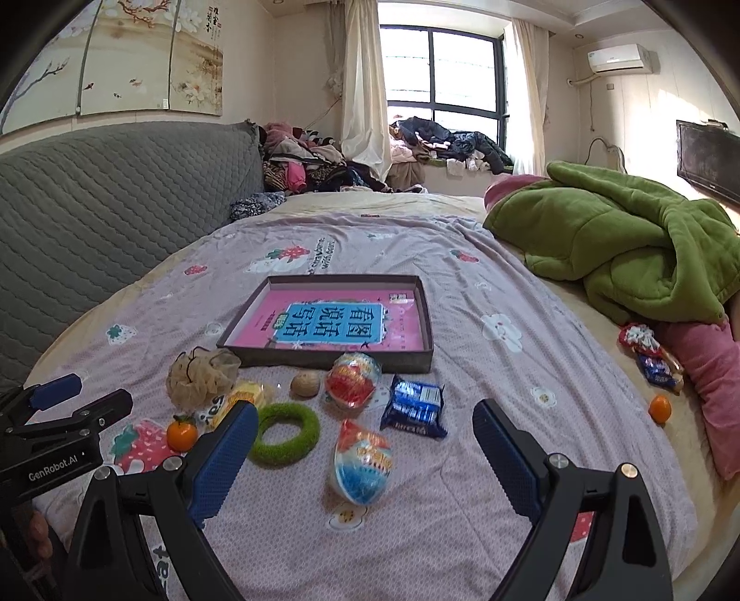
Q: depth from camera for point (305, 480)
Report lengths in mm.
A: 221 millimeters
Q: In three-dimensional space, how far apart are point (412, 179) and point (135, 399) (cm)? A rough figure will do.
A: 280 centimeters
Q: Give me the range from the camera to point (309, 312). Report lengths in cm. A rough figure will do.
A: 48 centimeters
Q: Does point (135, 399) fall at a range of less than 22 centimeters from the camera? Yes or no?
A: no
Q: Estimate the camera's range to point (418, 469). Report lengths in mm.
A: 233 millimeters
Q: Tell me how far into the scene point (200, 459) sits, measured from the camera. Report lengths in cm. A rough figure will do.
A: 7 centimeters
